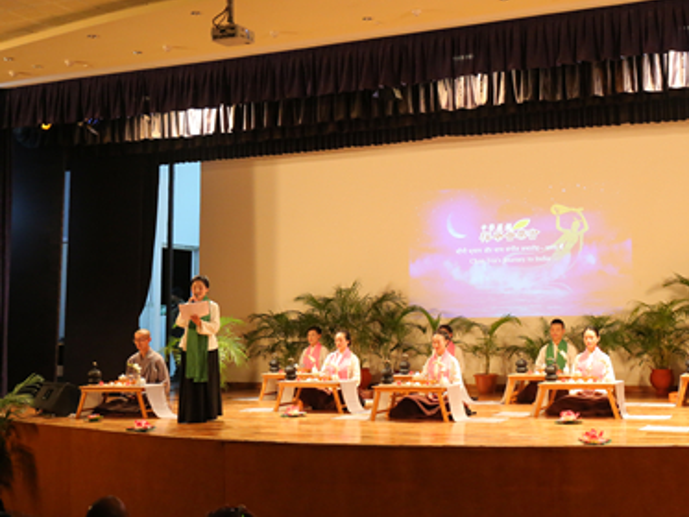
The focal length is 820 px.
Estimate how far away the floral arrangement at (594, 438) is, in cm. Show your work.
Edge pixels: (578, 439), (610, 440)
True size ≈ 22.0 cm
Size in the image = √((610 - 578)² + (440 - 439)²) = 32 px
Distance = focal length × true size / size in the image = 820 × 22.0 / 32 = 563.8 cm
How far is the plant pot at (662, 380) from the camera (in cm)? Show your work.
Edge pixels: (661, 368), (661, 396)
True size ≈ 34.7 cm
Size in the image = 396 - 368 = 28 px
Distance = focal length × true size / size in the image = 820 × 34.7 / 28 = 1016.2 cm
